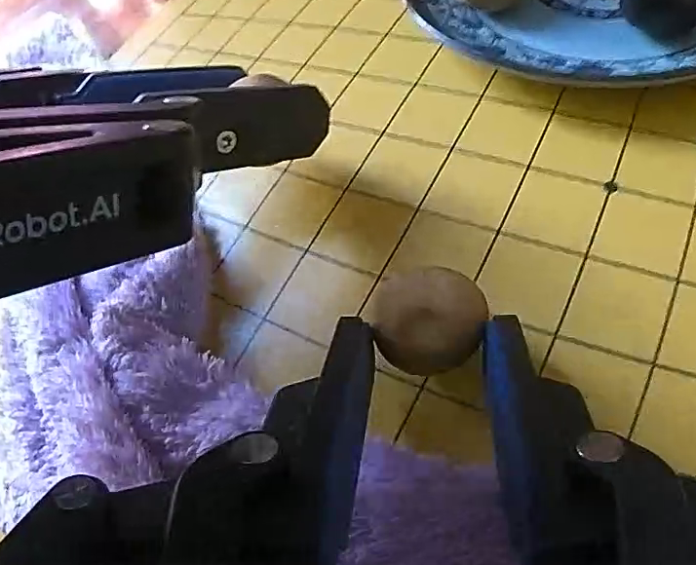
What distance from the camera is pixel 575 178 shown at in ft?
0.490

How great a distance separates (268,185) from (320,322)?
0.053 m

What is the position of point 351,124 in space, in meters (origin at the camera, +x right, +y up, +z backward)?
(0.001, 0.050, -0.186)

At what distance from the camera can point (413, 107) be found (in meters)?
0.181

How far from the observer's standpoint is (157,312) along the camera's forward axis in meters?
0.153

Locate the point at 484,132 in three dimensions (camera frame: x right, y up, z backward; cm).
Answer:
(4.0, 4.3, -16.7)

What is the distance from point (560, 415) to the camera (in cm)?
8.8

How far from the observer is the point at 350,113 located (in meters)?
0.189

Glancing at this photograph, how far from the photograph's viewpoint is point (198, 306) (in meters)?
0.162

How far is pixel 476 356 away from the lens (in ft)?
0.443

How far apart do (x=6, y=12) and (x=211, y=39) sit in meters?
0.273

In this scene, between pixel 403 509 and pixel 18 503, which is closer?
pixel 403 509

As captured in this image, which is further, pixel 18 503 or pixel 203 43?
pixel 203 43

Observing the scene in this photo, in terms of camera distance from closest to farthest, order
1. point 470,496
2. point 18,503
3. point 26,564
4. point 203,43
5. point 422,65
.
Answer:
point 26,564, point 470,496, point 18,503, point 422,65, point 203,43

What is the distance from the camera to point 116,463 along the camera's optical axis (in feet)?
0.416

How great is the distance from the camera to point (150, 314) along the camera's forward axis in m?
0.152

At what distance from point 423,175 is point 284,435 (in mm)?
99

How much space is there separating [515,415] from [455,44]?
0.120 metres

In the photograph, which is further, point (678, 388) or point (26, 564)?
point (678, 388)

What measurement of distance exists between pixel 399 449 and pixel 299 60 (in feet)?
0.482

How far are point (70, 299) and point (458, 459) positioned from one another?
0.116 m

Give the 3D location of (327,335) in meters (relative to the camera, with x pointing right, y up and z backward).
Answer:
(-0.005, -0.013, -0.151)

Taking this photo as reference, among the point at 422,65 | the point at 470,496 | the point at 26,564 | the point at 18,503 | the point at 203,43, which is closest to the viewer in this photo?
the point at 26,564
